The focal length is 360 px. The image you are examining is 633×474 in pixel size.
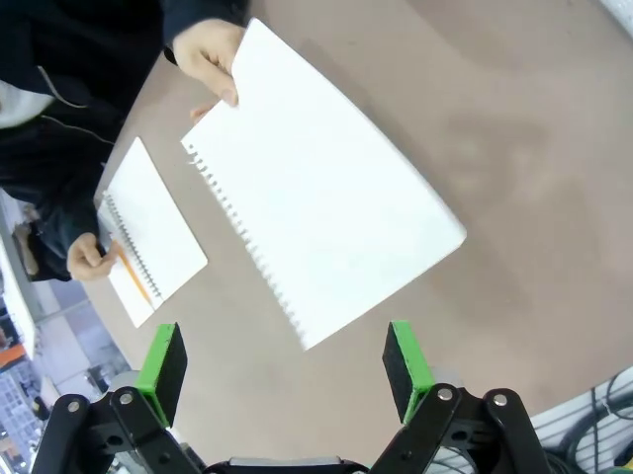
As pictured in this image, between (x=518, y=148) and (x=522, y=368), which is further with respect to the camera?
(x=522, y=368)

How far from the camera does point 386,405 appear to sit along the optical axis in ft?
1.230

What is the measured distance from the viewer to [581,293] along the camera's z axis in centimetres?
24.5

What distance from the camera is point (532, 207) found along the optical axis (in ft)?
0.822

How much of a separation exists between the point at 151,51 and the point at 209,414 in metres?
0.599

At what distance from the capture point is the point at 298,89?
23.1 centimetres

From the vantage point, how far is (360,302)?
0.235 metres

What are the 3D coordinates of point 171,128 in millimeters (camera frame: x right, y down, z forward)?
(-183, -148, 412)

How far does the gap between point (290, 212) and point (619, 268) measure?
10.83 inches

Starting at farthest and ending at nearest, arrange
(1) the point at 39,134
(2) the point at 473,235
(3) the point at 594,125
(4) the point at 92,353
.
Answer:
(4) the point at 92,353 → (1) the point at 39,134 → (2) the point at 473,235 → (3) the point at 594,125

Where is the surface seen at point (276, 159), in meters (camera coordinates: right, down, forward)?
(-0.030, -0.063, 0.256)

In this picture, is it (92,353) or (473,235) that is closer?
(473,235)

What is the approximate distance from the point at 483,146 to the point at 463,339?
174mm

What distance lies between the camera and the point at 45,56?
327mm

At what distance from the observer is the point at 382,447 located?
1.303 ft

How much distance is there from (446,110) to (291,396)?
0.382m

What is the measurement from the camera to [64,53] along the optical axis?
0.344 meters

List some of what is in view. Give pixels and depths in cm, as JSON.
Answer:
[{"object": "paper", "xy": [316, 189], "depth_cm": 24.1}, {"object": "notebook", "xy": [153, 237], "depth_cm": 49.0}]
